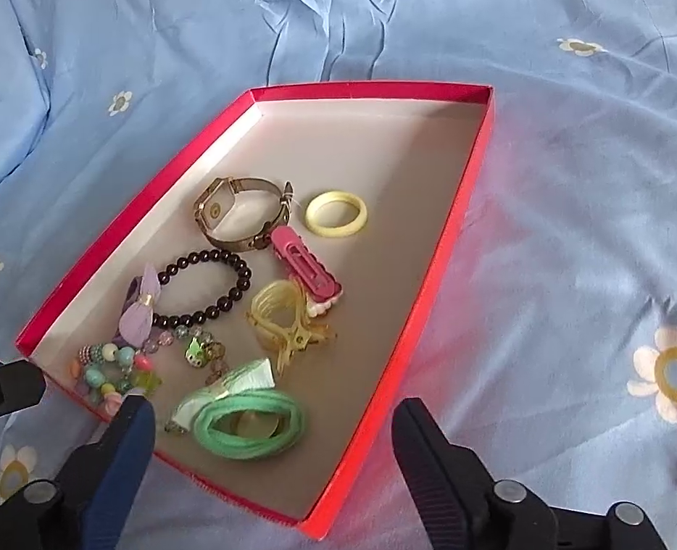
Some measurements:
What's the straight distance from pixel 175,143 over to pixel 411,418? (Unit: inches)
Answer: It comes to 16.2 inches.
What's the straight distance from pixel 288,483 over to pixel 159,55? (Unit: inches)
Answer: It comes to 23.2 inches.
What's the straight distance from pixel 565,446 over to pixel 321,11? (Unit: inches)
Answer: It comes to 19.1 inches.
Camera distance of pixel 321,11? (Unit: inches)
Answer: Depth: 17.6 inches.
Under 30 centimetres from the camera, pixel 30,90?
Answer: no
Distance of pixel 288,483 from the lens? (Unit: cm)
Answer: Pixel 288,483 sits about 15.7 centimetres away.
